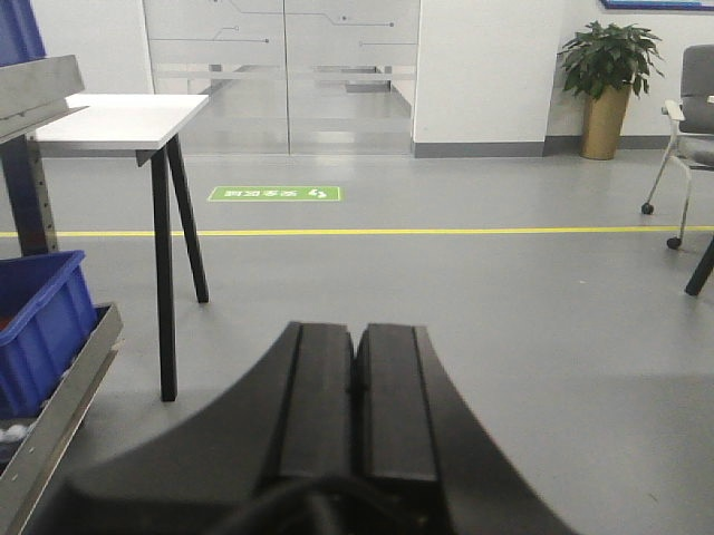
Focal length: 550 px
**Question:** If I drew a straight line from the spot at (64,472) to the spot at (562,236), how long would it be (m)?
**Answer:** 2.24 meters

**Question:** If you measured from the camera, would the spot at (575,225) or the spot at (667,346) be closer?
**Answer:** the spot at (667,346)

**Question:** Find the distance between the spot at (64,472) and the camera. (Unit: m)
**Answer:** 1.28 meters

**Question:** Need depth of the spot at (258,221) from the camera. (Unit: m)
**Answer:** 2.77 meters

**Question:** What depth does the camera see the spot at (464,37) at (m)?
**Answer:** 3.75 meters

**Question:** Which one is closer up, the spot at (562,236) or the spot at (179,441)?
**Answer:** the spot at (179,441)

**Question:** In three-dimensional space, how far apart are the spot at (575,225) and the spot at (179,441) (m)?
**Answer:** 2.96 meters

